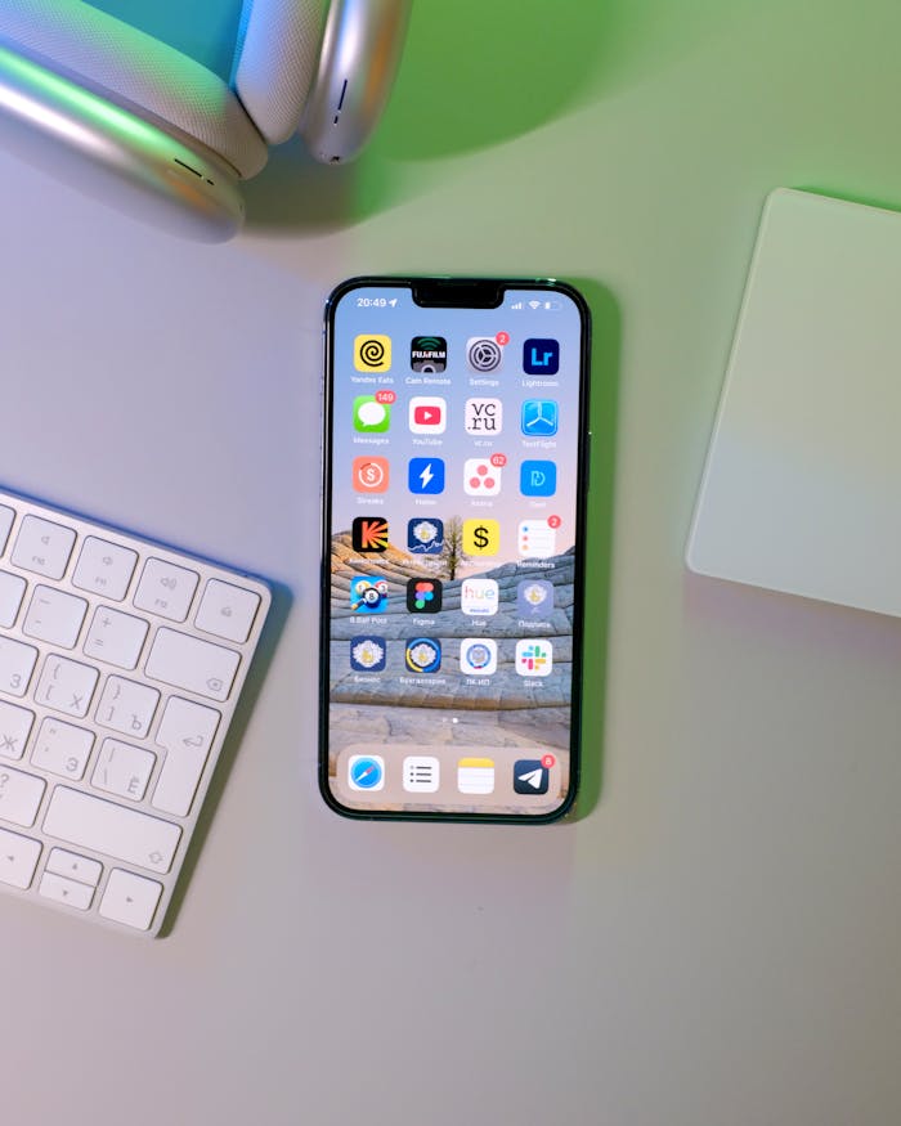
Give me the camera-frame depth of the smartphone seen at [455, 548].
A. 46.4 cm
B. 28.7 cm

A.

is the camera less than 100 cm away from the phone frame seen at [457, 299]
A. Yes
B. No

A.

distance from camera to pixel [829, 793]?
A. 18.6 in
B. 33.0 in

A.

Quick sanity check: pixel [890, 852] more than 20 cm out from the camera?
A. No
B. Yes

B.

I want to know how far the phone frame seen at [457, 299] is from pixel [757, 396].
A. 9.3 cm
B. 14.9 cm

A.

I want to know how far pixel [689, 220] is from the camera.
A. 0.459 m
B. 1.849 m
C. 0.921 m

A.

